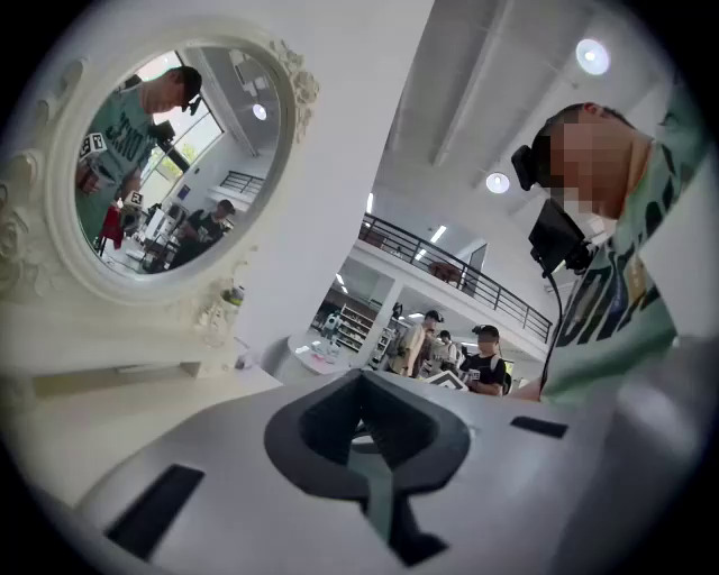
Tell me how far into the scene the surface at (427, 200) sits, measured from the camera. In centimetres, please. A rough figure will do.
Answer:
Close to 485 centimetres.
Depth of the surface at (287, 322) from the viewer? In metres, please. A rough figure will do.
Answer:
1.19 metres or so.
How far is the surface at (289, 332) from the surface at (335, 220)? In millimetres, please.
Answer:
Approximately 965 millimetres.
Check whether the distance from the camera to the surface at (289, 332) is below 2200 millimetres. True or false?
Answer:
true
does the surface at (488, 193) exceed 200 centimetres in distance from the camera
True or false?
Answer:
true
